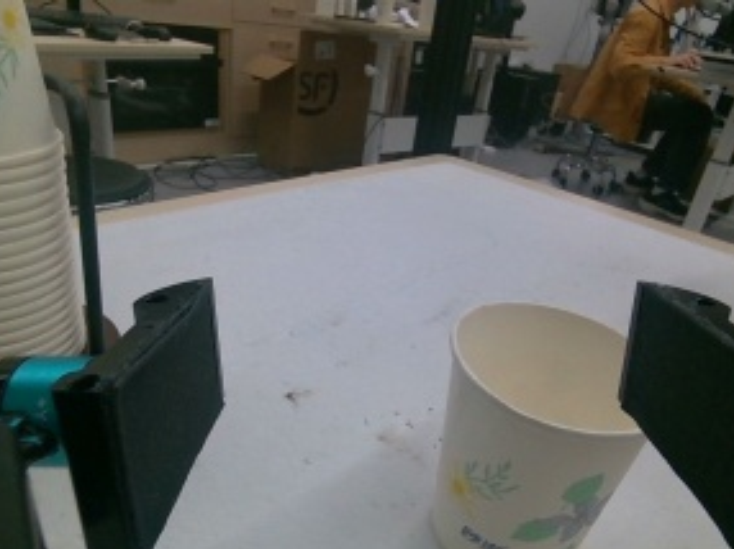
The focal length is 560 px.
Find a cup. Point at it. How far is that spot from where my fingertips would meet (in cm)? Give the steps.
Where the fingertips would meet: pixel (419, 344), depth ≈ 11.4 cm
Cup: pixel (542, 442), depth ≈ 15.4 cm
Forward = object depth - fingertip depth = 15.4 - 11.4 = 4.0 cm
Right of the fingertips ≈ 3.7 cm
Down from the fingertips ≈ 3.0 cm
Distance = √(forward² + right² + down²) = √(4.0² + 3.7² + 3.0²) = 6.2 cm
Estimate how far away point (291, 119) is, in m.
2.57
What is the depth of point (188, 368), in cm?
8.6
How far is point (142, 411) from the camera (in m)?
0.07
